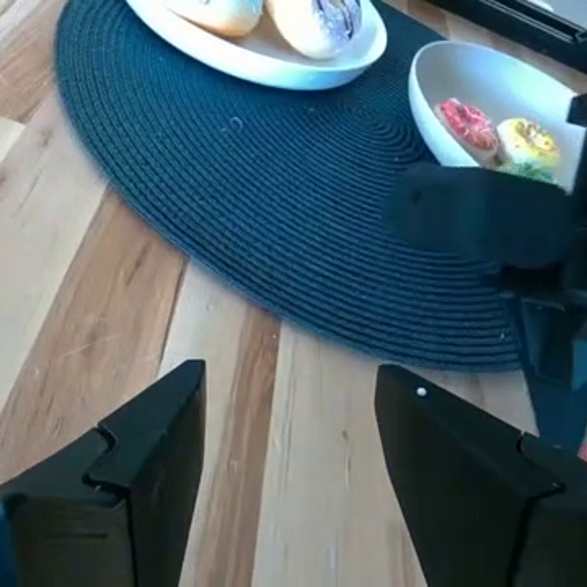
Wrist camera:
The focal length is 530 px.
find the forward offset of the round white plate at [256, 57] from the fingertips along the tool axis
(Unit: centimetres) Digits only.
23.3
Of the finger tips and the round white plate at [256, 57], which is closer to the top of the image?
the round white plate at [256, 57]
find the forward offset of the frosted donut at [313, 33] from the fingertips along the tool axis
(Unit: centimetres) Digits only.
26.5
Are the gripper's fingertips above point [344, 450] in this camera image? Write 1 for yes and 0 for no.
1
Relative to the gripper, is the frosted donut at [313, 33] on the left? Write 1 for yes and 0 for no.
0
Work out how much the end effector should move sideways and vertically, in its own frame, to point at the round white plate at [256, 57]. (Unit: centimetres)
left 1.0, up 8.2
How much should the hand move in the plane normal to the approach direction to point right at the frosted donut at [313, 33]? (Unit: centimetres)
right 2.5, up 9.9
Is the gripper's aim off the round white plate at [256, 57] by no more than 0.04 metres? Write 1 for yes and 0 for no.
0
